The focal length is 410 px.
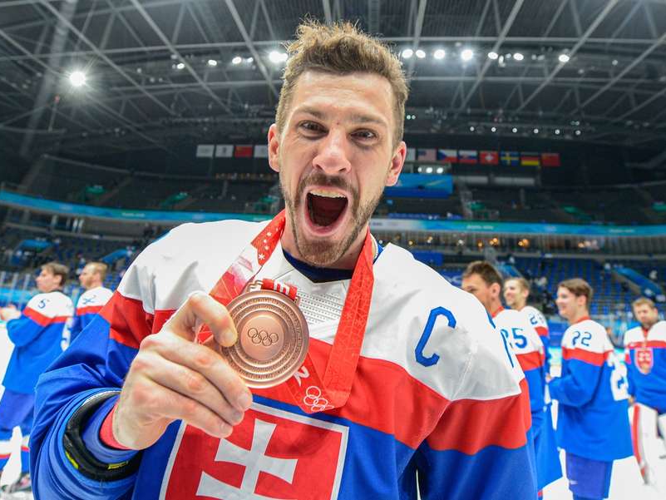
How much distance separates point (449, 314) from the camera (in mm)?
1057

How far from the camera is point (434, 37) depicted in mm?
13553

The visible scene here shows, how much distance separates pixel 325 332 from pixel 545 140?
98.1ft

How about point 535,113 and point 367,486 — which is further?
point 535,113

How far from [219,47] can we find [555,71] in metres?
12.6

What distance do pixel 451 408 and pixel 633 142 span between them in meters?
27.7

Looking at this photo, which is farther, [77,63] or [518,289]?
[77,63]

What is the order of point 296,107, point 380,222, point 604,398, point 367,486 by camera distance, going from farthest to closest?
point 380,222 → point 604,398 → point 296,107 → point 367,486

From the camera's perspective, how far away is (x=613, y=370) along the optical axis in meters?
3.44

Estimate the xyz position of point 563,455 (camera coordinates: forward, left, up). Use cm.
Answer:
(527, -299, -267)

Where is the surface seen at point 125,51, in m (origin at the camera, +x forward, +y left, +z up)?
(15.80, 7.90, 7.56)

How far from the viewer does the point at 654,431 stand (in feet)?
13.6

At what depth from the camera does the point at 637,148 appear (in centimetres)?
2549

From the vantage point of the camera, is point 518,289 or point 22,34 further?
point 22,34

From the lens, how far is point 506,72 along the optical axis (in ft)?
53.4

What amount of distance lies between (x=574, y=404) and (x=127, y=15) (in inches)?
669

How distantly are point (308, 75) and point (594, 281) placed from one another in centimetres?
2410

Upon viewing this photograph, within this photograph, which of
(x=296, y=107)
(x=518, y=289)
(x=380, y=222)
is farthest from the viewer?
(x=380, y=222)

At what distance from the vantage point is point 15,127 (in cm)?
2316

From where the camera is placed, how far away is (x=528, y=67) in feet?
51.8

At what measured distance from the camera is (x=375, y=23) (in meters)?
12.9

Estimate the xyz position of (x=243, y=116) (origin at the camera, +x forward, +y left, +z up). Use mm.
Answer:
(20489, 4462, 6664)

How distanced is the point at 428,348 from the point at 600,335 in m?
3.21
